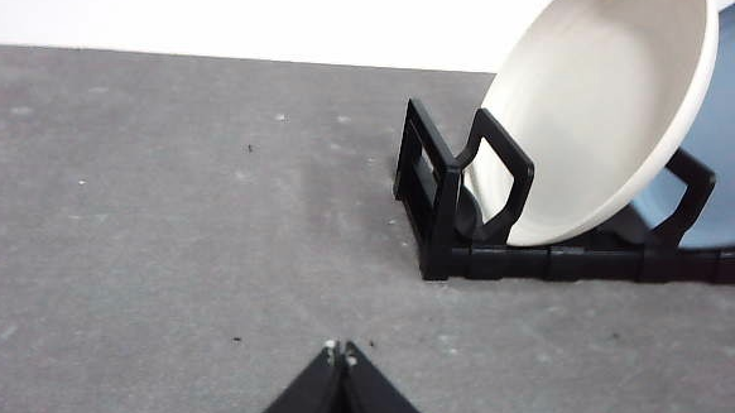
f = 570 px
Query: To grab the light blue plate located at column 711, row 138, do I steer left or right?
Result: right
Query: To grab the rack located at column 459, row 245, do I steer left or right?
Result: right
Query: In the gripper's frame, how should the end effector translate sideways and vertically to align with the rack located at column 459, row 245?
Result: right 7.5 centimetres, down 5.5 centimetres
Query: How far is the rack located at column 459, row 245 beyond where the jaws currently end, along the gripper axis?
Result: 22.5 centimetres
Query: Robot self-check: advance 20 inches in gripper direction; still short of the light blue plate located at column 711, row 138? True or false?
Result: false
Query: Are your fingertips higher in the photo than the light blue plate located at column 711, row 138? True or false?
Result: false
